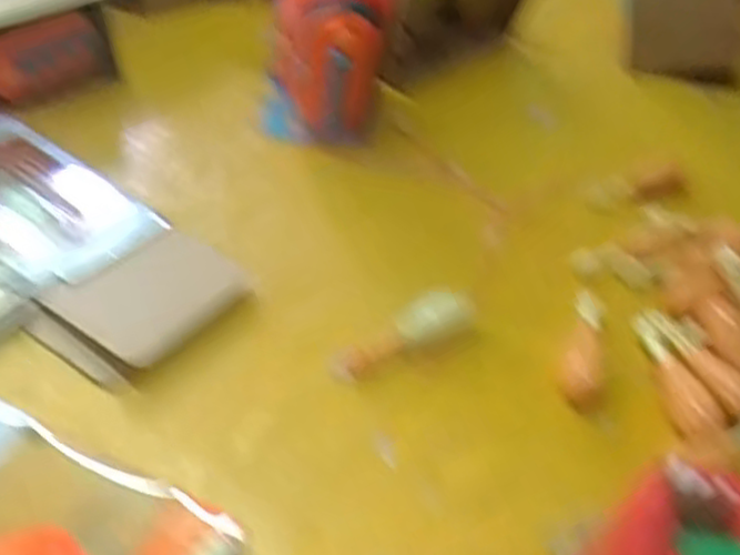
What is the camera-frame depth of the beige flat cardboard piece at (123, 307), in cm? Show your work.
Edge pixels: (55, 354), (223, 255)
True span parallel to the image plane ≈ 13.1 cm
Span in the image = √((223 − 55)² + (354 − 255)²) = 195 px
Focal length ≈ 810 px
Distance = focal length × true span / span in the image = 810 × 13.1 / 195 = 54.4 cm
